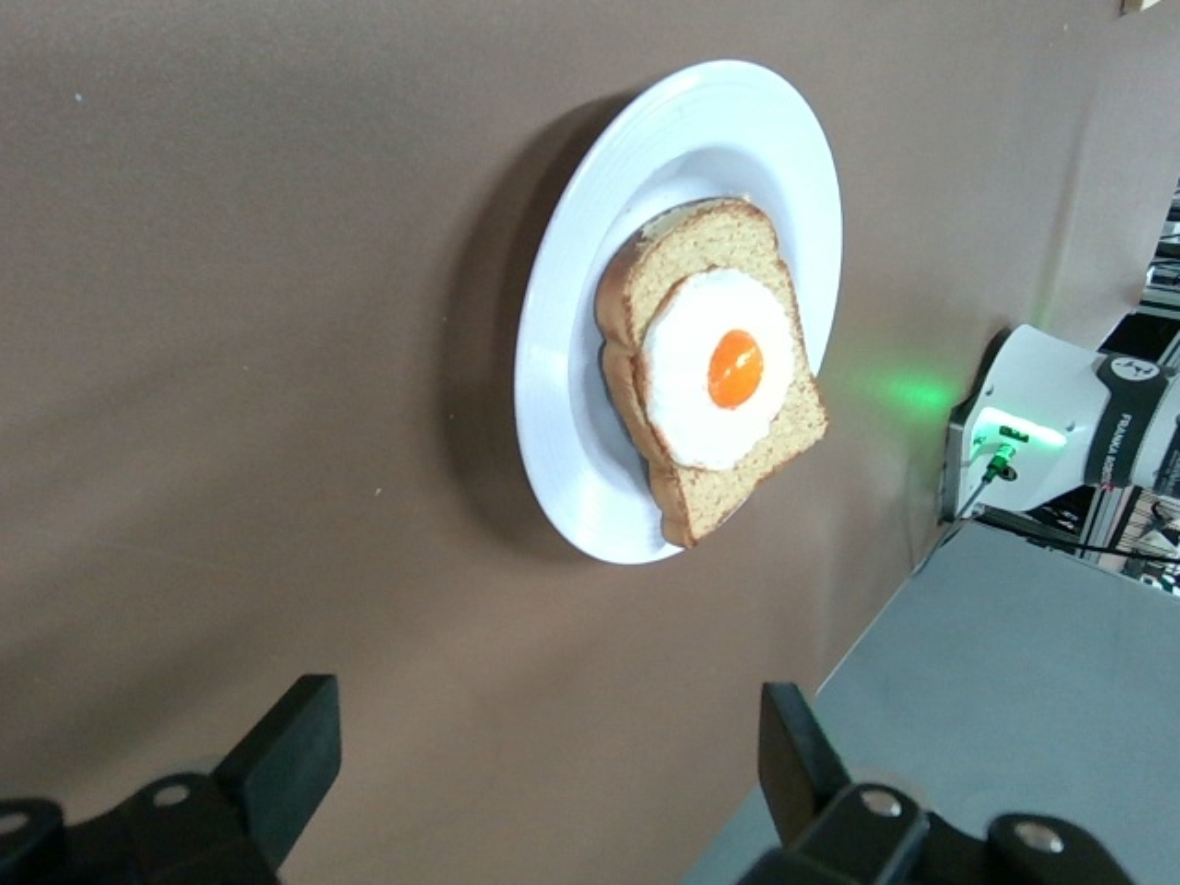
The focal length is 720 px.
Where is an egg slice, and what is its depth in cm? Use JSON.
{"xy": [719, 349], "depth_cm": 31.0}
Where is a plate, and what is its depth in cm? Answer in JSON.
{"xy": [723, 128], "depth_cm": 28.2}
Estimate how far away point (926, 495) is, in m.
0.731
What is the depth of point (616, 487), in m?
0.317
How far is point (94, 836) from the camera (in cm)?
10.3
